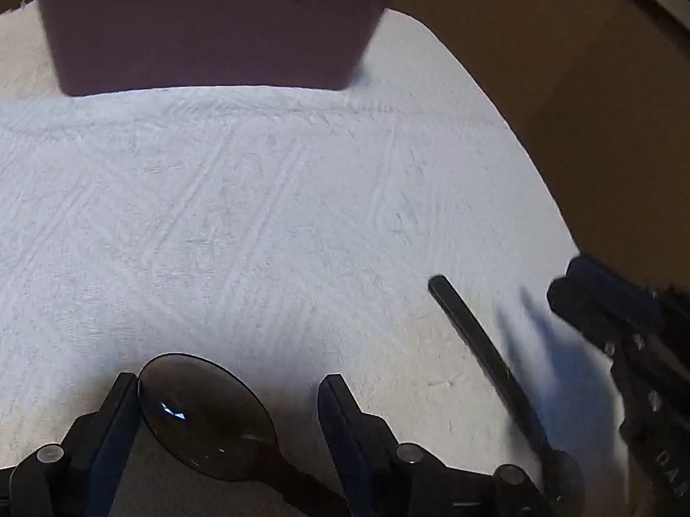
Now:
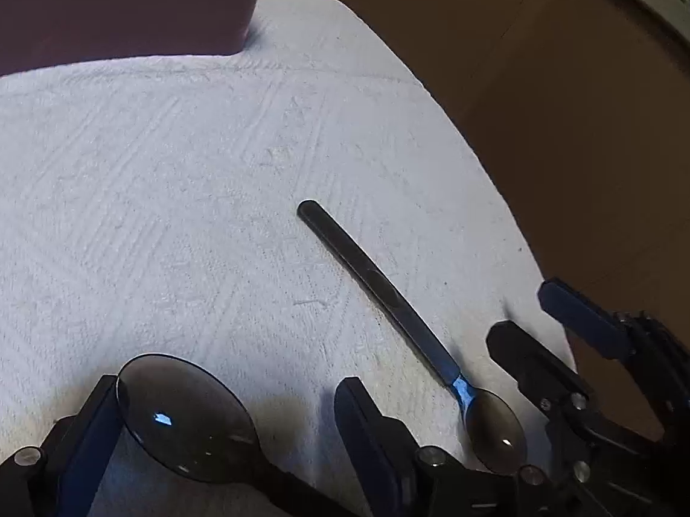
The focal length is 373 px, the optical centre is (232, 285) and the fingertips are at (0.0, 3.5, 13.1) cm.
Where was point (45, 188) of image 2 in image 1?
[172, 253]
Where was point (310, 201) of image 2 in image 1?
[440, 276]
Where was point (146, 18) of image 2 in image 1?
[259, 46]
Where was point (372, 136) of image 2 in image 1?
[480, 195]
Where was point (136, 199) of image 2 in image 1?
[279, 273]
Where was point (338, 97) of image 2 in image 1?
[447, 148]
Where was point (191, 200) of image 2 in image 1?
[335, 276]
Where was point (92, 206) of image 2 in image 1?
[232, 280]
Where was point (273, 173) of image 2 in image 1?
[404, 242]
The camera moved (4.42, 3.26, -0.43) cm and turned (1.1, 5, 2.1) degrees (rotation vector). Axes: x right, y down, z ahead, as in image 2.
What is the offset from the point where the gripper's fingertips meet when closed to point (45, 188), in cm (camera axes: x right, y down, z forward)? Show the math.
Match in image 1: (172, 253)
Lens distortion: too large to triangulate
Depth by eye ≈ 14.0 cm
Right of the camera ≈ -7.9 cm
Down from the camera ≈ -4.1 cm
From the fingertips = (right, down, depth) - fingertips = (-7.9, -4.1, 14.0) - (0.0, 3.5, 13.1) = (-7.9, -7.6, 0.9) cm
Is that point where the fingertips would close? no
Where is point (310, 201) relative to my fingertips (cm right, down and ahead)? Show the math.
Match in image 1: (440, 276)
Lens distortion: too large to triangulate
Depth by eye ≈ 15.8 cm
Right of the camera ≈ 3.4 cm
Down from the camera ≈ -3.7 cm
From the fingertips = (right, down, depth) - fingertips = (3.4, -3.7, 15.8) - (0.0, 3.5, 13.1) = (3.4, -7.2, 2.7) cm
Is that point where the fingertips would close? no
